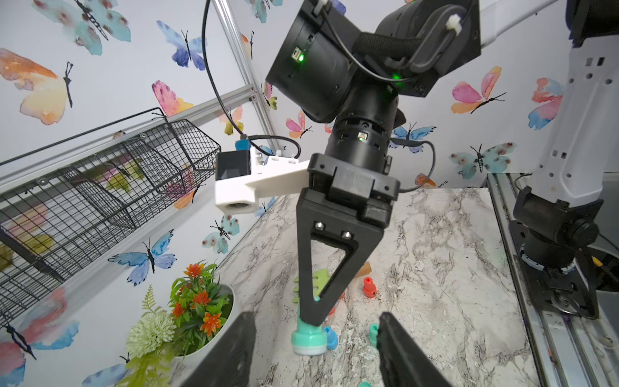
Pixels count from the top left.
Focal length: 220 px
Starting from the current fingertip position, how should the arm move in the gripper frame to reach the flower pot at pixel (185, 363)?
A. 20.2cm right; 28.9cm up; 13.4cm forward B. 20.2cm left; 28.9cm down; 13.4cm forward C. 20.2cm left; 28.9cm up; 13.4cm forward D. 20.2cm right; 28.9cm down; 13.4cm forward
B. 20.2cm left; 28.9cm down; 13.4cm forward

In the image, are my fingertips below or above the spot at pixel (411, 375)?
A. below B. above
B. above

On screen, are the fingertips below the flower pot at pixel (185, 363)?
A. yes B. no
B. no

